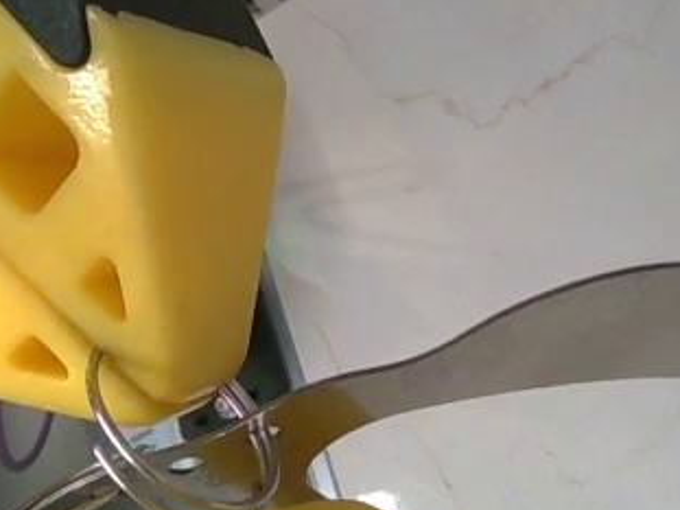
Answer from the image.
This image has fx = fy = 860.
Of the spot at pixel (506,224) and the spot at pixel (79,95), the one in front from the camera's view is the spot at pixel (79,95).
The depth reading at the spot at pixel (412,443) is 43.8 centimeters.
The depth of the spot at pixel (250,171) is 9.3 centimeters.
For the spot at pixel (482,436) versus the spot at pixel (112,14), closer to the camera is the spot at pixel (112,14).
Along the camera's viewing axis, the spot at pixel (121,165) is 7.5 centimeters out.
